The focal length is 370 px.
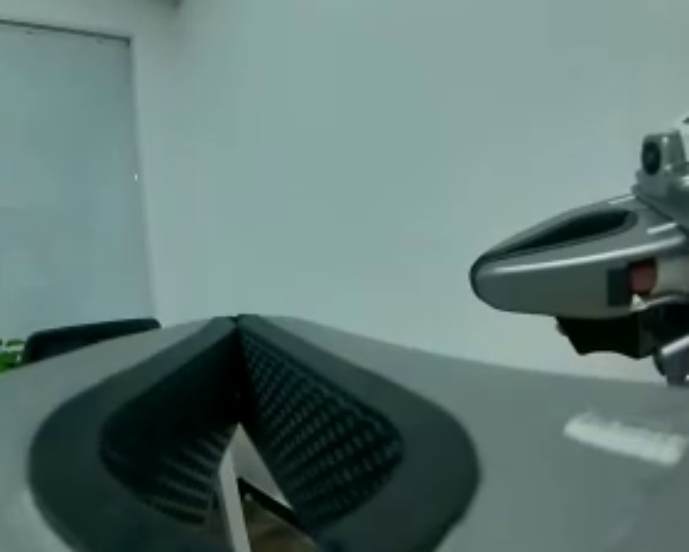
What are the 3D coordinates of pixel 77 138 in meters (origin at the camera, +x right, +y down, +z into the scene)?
(-1.403, -0.664, 1.524)

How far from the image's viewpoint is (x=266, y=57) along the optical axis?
1398 millimetres

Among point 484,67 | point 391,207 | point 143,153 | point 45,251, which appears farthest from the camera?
point 143,153

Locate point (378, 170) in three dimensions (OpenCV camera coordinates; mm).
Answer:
(117, -322, 1166)

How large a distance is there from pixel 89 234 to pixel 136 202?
1.051ft

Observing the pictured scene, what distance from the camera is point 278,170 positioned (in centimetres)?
145.9

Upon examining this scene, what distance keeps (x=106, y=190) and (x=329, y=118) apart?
129.1 centimetres

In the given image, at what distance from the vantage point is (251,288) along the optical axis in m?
1.673

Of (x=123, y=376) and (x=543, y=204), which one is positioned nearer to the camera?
(x=123, y=376)

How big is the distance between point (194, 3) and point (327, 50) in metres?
1.306

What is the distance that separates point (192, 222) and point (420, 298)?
53.91 inches

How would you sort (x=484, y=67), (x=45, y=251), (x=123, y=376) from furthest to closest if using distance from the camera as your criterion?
(x=45, y=251)
(x=484, y=67)
(x=123, y=376)

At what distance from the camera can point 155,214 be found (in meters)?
1.842

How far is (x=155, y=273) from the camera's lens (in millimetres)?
1840

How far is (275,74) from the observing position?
4.526ft

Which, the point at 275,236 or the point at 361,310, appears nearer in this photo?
the point at 361,310

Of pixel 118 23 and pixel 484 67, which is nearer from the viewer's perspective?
pixel 484 67

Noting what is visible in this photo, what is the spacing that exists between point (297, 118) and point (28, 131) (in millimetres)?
1424

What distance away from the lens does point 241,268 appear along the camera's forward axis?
1.697 metres

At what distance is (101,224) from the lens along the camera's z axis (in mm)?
1650

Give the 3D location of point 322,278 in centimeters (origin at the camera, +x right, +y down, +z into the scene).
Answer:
(-7.8, 1.0, 139.0)

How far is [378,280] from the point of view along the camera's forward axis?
123.5 centimetres

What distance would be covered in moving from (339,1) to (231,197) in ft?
3.320
